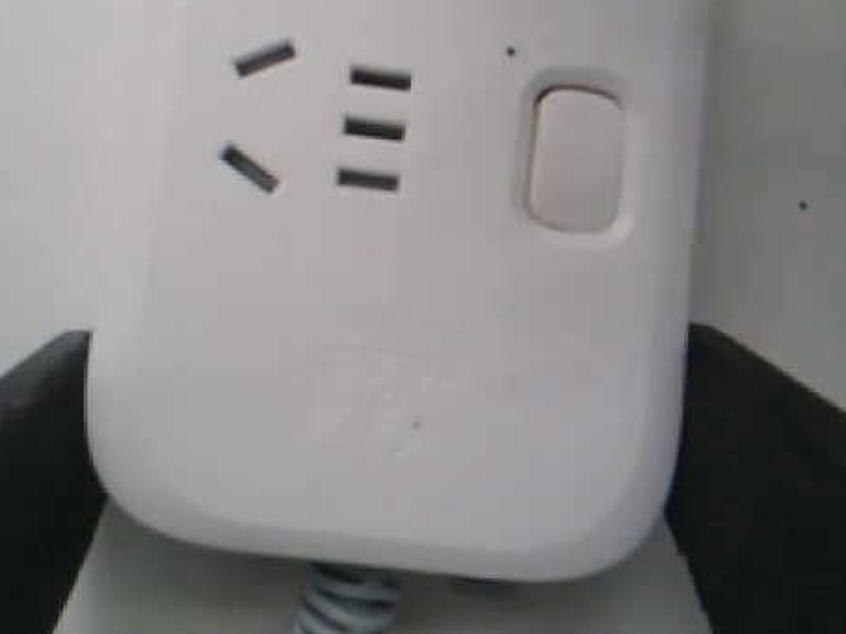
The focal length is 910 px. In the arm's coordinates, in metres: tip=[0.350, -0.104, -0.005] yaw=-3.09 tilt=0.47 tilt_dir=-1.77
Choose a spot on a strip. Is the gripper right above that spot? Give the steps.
Strip: pixel (400, 343)
Going straight down, the gripper lands at: (390, 431)
Gap right in the image ≈ -0.001 m
Gap up in the image ≈ 0.013 m
Image right, in the arm's axes = (cos(yaw), sin(yaw)) = (cos(-3.09), sin(-3.09)) = (-0.999, -0.052)
Image up, in the arm's axes = (-sin(yaw), cos(yaw)) = (0.052, -0.999)
Move = gap right × image right + gap up × image up = -0.001 × (-0.999, -0.052) + 0.013 × (0.052, -0.999) = (0.002, -0.013) m
Target = tip + move = (0.350, -0.104) + (0.002, -0.013) = (0.352, -0.117) m
Distance to move = √(0.002² + (-0.013)²) = 0.013 m
Lined up (within 0.02 m)? 0.013 < 0.02, so yes
